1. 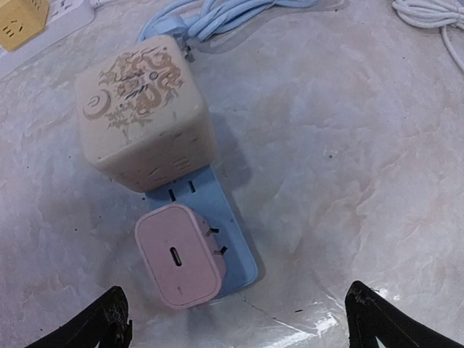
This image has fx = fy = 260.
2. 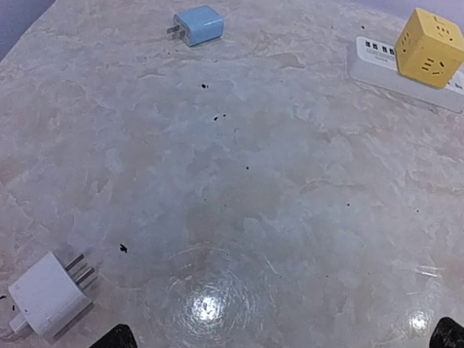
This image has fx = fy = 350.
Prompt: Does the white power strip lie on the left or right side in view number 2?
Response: right

